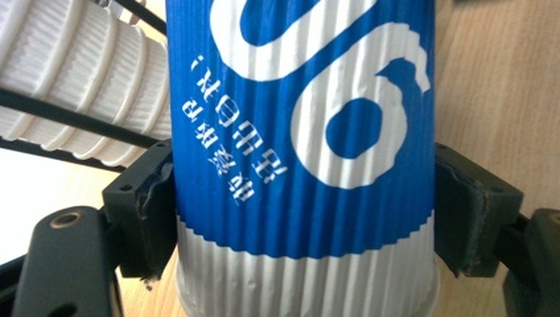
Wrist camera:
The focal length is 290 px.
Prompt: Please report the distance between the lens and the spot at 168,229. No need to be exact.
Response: 74 mm.

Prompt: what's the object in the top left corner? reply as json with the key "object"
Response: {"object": "white ribbed thing behind dark bars"}

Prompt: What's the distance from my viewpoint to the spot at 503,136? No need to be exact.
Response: 102 mm.

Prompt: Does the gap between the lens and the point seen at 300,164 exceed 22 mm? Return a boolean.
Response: True

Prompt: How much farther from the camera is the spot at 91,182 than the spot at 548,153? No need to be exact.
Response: 246 mm.

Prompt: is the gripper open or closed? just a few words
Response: open, with its jaws apart

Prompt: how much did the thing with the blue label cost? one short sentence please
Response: i can't tell its price from the photo.

